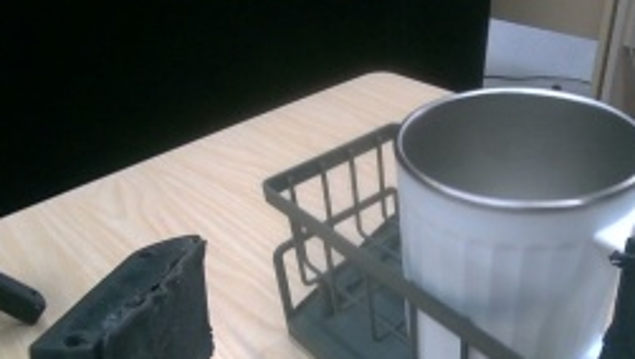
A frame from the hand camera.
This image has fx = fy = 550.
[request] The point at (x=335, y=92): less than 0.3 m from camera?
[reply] No.
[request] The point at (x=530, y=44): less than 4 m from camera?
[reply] Yes.
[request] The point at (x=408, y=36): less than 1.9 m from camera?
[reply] Yes.
